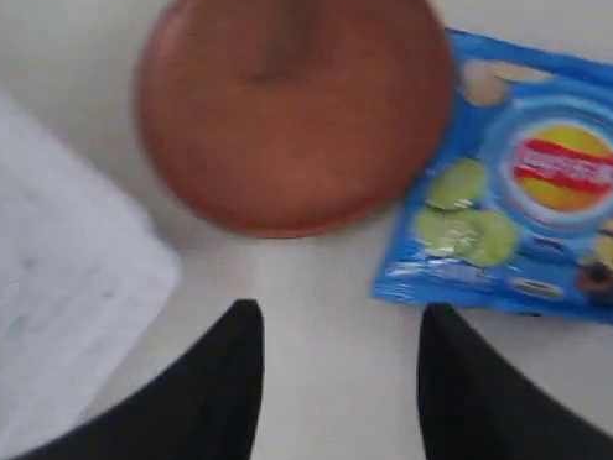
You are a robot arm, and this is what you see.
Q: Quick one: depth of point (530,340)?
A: 27.0 cm.
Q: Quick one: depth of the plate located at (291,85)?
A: 29.2 cm.
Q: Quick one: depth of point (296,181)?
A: 28.2 cm.
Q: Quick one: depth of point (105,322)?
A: 28.1 cm.
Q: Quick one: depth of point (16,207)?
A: 29.1 cm.
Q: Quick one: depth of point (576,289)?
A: 24.3 cm.
